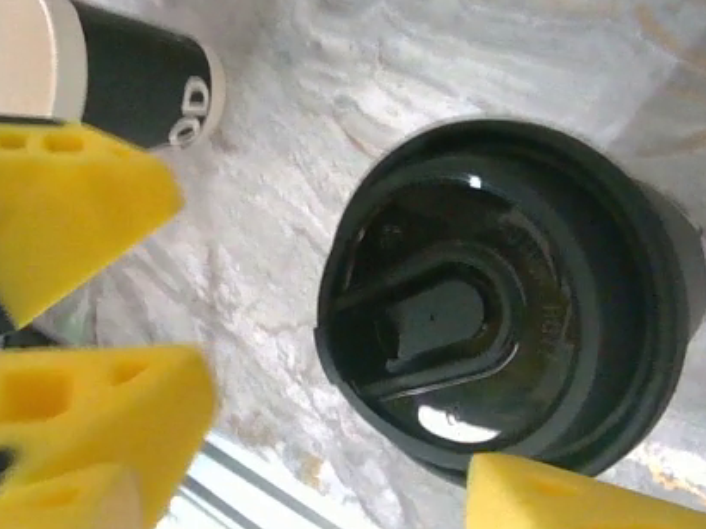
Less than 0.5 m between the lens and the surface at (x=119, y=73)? Yes
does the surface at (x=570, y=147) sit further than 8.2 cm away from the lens Yes
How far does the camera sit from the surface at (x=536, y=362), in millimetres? Maybe 142 mm.
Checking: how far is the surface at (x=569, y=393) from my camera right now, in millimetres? 137 mm from the camera.
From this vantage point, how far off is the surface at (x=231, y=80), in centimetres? Estimated at 36.8 cm.
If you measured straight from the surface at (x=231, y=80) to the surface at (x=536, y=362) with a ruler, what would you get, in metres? ~0.278 m
